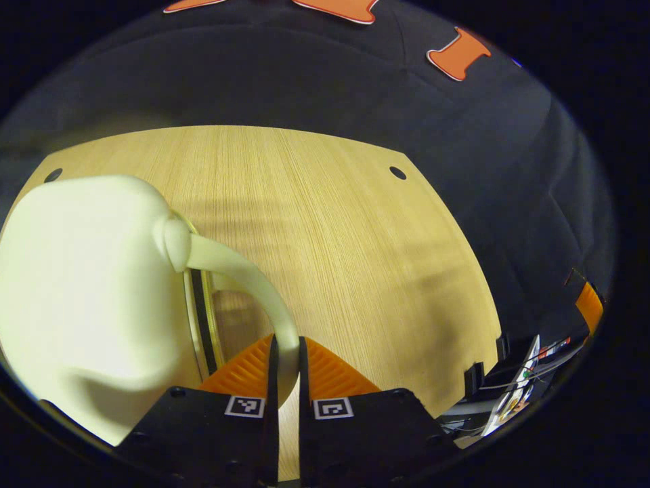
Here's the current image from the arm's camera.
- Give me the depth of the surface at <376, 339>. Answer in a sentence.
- Its depth is about 10.9 inches.
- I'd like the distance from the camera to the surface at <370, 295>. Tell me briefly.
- Close to 12.4 inches.
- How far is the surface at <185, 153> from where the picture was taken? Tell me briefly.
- 13.1 inches.
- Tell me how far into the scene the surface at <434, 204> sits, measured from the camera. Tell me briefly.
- Maybe 22.7 inches.
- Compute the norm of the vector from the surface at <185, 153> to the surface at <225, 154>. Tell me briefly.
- Somewhere around 3.4 inches.
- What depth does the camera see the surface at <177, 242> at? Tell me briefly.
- Depth: 4.0 inches.
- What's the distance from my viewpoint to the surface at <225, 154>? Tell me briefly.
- Around 14.6 inches.
